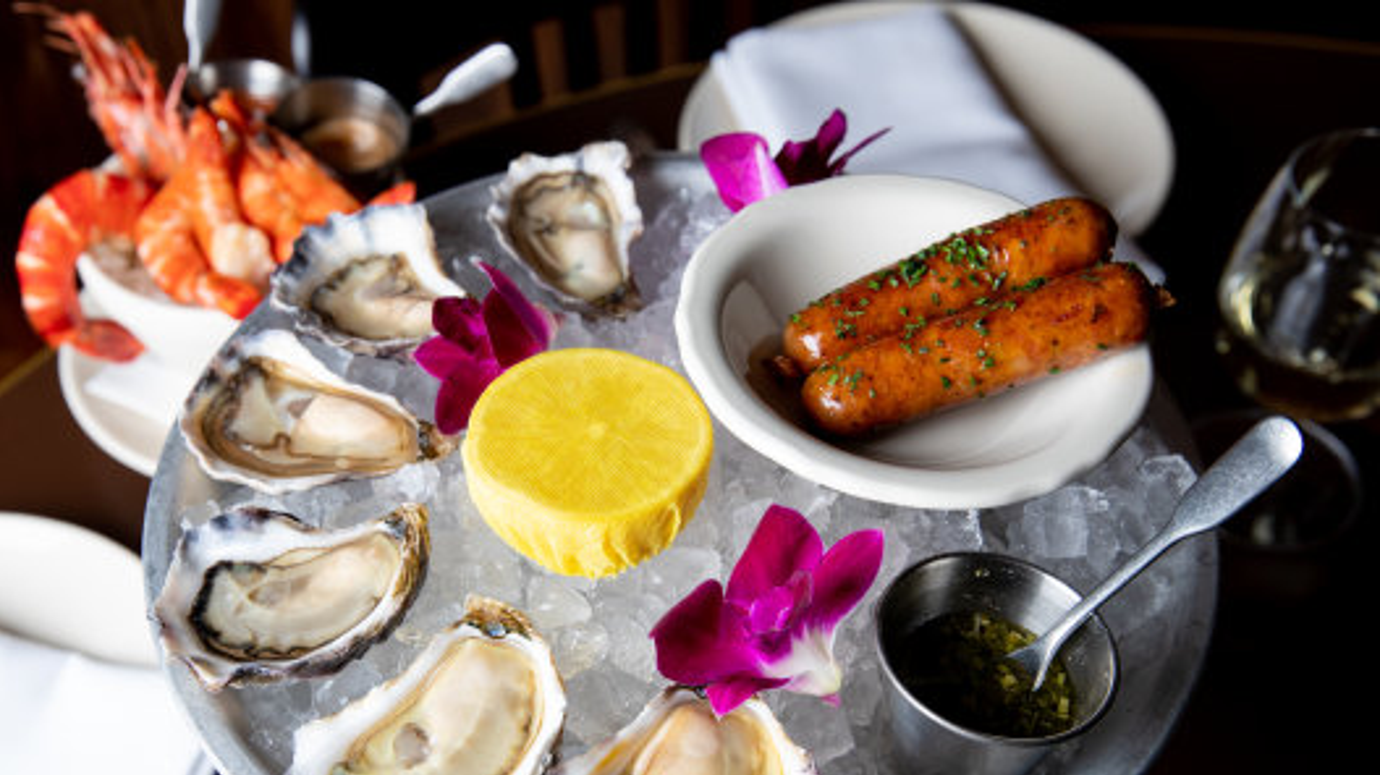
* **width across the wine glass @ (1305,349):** 0.07 m
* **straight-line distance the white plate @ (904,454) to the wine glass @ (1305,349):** 0.28 m
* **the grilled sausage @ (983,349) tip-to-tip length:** 0.12 m
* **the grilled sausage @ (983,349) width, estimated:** 0.03 m
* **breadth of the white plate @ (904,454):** 0.15 m
